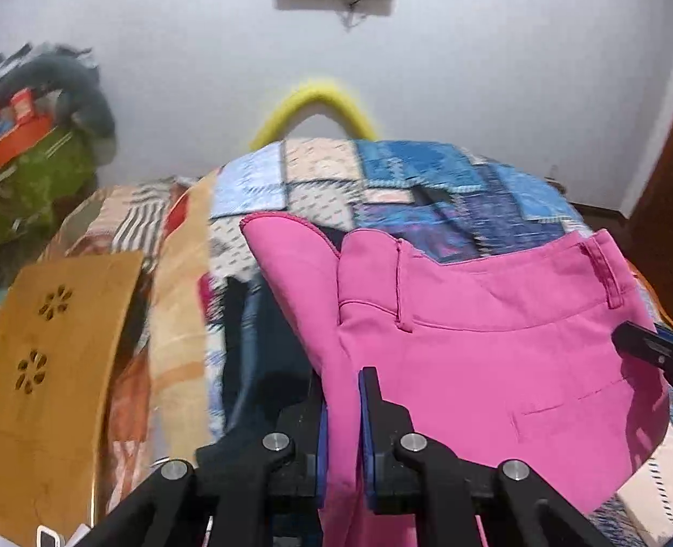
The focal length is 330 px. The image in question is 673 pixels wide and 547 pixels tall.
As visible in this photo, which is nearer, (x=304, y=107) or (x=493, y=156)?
(x=304, y=107)

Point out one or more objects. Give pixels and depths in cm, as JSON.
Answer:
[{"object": "pants", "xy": [478, 357], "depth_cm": 13.4}]

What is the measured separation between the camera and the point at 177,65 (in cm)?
96.3

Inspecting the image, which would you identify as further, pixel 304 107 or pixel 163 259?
pixel 304 107

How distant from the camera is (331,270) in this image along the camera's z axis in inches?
5.34

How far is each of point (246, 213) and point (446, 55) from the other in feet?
3.66

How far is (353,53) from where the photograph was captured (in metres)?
1.04

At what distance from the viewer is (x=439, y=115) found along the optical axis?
124.9 cm

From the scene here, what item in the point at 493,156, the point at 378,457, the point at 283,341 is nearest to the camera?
the point at 378,457

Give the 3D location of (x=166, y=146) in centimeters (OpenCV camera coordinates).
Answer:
(-71.0, -53.8, 118.7)

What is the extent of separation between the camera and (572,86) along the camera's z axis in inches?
43.74

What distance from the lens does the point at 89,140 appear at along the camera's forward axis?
102.4 cm

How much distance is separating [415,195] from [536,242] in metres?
0.23

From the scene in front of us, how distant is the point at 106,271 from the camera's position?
0.47m

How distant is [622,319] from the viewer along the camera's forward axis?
0.15 m

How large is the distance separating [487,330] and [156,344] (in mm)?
382

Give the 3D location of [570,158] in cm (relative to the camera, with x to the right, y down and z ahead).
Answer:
(128.1, -66.2, 141.8)

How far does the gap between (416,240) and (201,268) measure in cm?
32.8
